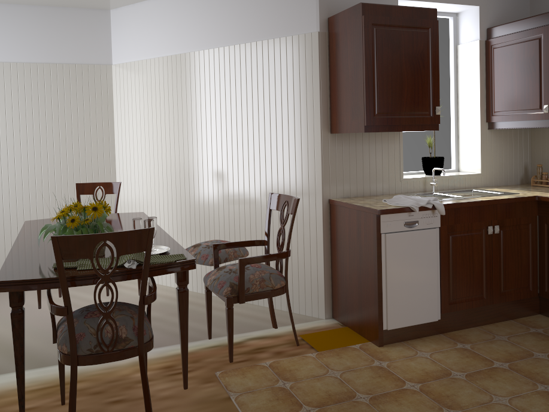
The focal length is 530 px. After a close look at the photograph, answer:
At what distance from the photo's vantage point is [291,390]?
270 centimetres

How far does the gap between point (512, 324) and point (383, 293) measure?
3.21 feet

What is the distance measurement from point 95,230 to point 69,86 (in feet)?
9.22

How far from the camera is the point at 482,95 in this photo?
4.00 metres

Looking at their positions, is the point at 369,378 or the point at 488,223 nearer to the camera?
the point at 369,378

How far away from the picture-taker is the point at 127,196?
4807mm

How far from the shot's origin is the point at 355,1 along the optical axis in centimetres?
352

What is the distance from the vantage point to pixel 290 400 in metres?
2.60

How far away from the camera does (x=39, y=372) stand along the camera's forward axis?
9.85 feet

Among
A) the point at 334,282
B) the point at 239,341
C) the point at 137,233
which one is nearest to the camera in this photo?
the point at 137,233

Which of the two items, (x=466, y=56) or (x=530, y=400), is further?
(x=466, y=56)

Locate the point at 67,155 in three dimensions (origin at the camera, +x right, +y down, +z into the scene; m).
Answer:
(-1.84, -0.45, 4.70)

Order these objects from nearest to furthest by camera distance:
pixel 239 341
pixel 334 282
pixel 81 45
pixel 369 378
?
pixel 369 378 → pixel 239 341 → pixel 334 282 → pixel 81 45

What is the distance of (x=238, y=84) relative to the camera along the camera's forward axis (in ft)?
12.8

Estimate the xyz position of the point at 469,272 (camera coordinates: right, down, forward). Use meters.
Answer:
(1.22, 0.41, 3.37)

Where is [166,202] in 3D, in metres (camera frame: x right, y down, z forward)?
(-0.92, -0.04, 4.51)

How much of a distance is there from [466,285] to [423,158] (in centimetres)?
107

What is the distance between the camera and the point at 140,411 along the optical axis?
2.55 meters

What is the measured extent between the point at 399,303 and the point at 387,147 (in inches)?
44.6

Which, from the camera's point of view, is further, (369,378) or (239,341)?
(239,341)

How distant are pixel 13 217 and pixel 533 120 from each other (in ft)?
13.9

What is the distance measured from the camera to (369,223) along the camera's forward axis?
3.16 m

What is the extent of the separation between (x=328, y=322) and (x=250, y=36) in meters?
2.09
